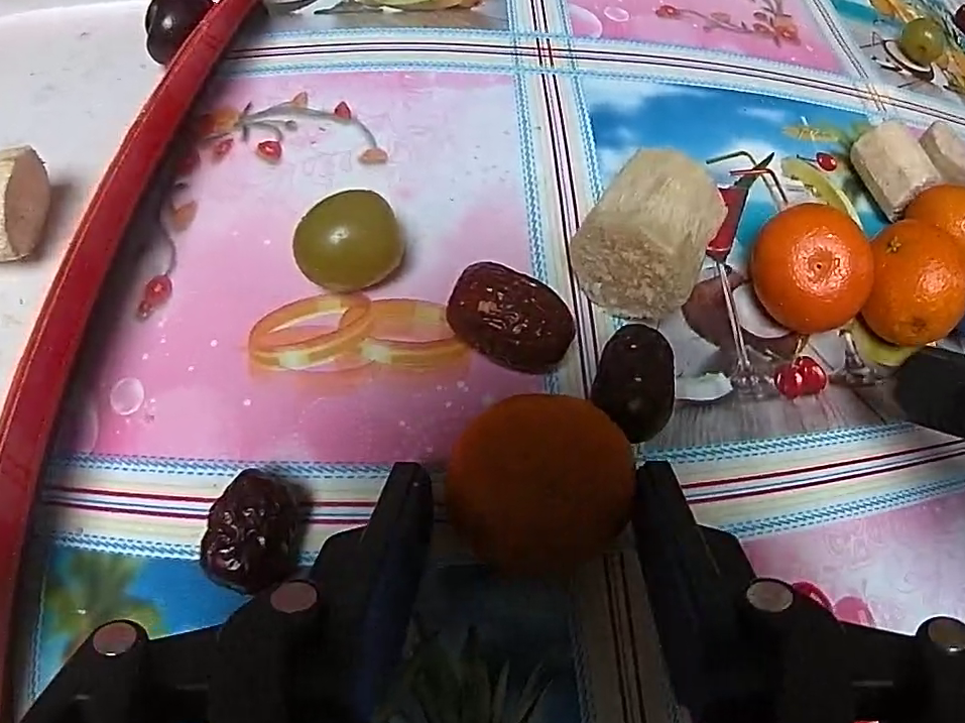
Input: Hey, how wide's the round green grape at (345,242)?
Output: I'd say 2.6 centimeters.
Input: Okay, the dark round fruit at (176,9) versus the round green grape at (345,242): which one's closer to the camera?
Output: The round green grape sits closer.
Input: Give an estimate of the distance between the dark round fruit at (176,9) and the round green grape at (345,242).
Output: ~11.1 centimeters
